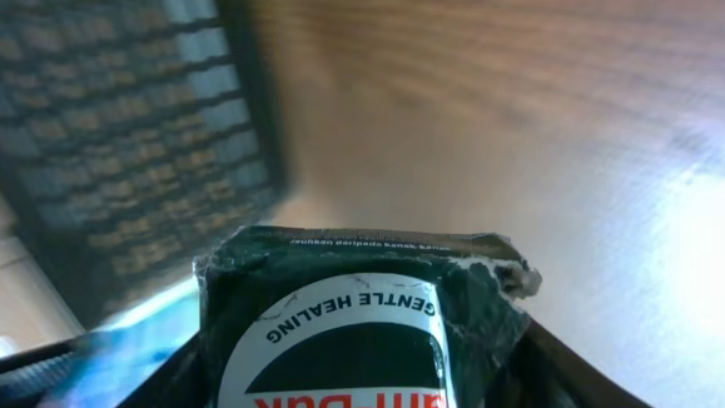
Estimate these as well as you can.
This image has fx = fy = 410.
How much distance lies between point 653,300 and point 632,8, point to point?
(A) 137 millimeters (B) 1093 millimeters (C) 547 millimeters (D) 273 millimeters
A
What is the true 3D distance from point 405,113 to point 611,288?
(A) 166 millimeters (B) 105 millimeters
A
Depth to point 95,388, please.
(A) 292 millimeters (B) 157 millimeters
A
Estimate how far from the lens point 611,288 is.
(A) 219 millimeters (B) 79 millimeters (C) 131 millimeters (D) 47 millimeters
A
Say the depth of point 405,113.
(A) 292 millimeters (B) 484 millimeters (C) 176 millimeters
A
